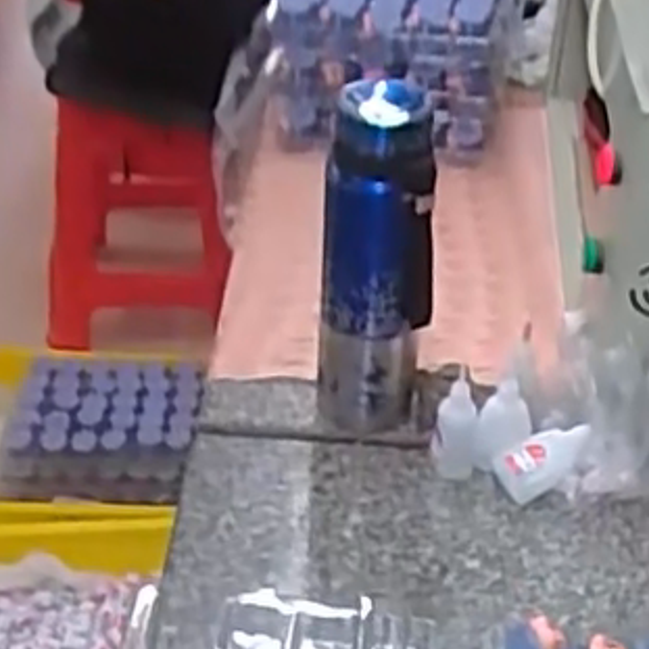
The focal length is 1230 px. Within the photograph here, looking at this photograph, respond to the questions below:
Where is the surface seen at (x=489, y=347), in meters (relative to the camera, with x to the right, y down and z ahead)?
(0.150, 0.021, 1.112)

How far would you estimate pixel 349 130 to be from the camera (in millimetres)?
901

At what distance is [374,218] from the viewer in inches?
35.37

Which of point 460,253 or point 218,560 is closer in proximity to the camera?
point 218,560

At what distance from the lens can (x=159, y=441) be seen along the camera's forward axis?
6.439 ft

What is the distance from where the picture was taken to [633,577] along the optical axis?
878mm

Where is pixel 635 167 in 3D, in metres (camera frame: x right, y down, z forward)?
(0.226, -0.114, 0.895)

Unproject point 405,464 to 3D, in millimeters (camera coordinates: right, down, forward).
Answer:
(66, 113, 988)

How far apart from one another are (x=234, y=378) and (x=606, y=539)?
348mm

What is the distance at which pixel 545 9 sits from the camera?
5.552 ft

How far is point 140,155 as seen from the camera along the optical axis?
2.463 metres

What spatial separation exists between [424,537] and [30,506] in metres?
1.202

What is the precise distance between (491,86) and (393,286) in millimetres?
522

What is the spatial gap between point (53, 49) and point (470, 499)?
1.724 metres

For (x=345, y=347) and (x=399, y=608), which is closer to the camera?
(x=399, y=608)

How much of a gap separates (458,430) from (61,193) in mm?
1656

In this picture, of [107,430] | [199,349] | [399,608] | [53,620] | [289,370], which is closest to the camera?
[399,608]

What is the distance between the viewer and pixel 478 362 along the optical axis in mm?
1114

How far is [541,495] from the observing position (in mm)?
952

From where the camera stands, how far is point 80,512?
1.954 meters

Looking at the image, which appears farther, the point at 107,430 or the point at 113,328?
the point at 113,328

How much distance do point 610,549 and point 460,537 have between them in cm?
11.4

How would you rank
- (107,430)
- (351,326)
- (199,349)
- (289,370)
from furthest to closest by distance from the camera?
(199,349)
(107,430)
(289,370)
(351,326)
